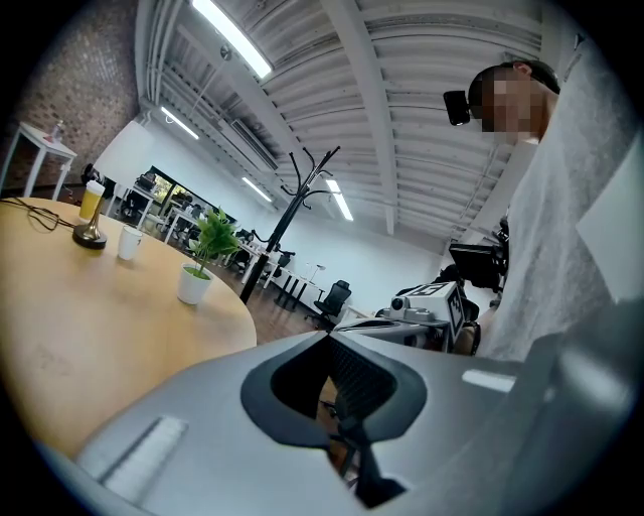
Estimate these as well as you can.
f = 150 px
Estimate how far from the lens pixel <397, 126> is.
4.9 ft.

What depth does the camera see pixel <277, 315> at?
9.3 ft.

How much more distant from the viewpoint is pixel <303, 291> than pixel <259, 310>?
3.7 ft.

